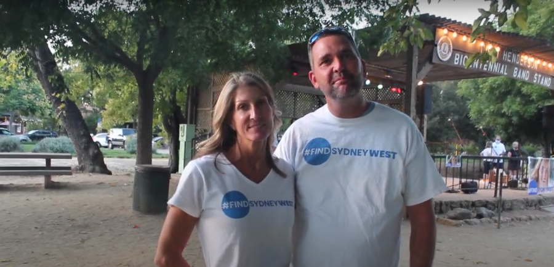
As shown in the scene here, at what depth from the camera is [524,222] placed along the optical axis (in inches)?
362

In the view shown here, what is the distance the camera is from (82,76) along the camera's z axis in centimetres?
1269

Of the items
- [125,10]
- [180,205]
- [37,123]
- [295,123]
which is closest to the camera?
[180,205]

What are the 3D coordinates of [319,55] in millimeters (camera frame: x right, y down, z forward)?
(166, -307, 1844)

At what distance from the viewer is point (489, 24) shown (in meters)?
3.62

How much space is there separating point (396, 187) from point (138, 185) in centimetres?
645

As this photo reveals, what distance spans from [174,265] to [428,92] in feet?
30.3

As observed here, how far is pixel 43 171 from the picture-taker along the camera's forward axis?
9969mm

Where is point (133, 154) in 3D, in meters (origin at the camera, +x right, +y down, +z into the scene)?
(-8.04, 1.17, 26.22)

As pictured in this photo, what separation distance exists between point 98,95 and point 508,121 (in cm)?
1631

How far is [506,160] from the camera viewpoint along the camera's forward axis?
547 inches

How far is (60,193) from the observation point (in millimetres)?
9438

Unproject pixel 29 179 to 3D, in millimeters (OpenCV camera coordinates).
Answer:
(-6276, 1154, 11875)

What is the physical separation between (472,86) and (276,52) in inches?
594

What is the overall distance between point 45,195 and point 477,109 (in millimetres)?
17942

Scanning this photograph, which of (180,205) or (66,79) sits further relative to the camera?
(66,79)

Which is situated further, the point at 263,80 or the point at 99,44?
the point at 99,44

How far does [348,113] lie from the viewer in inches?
72.7

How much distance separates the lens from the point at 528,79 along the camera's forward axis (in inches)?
408

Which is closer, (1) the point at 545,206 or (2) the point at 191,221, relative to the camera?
(2) the point at 191,221

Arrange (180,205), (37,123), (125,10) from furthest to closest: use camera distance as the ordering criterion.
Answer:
(37,123) → (125,10) → (180,205)

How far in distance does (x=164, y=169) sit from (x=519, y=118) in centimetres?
1635

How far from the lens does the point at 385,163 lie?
1.73 metres
